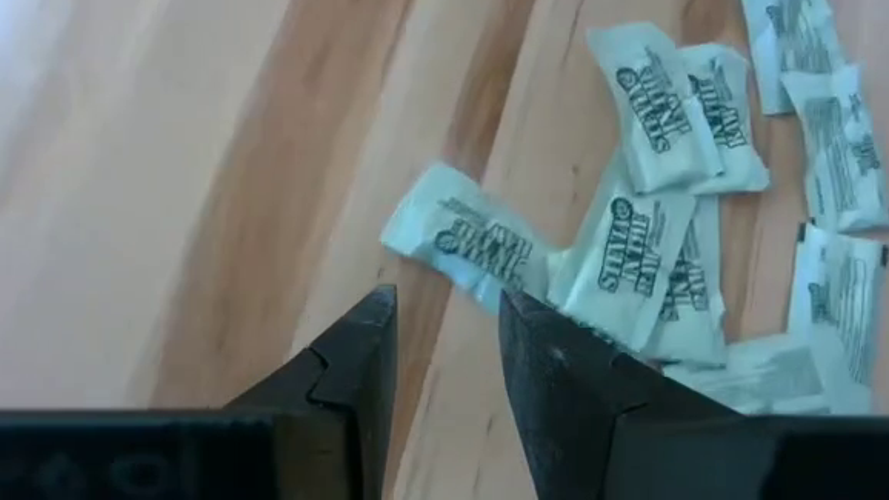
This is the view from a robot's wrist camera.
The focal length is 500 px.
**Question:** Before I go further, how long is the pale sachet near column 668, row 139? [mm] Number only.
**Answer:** 64

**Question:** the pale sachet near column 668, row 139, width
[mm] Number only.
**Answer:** 29

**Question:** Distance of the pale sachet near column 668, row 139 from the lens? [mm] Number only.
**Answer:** 177

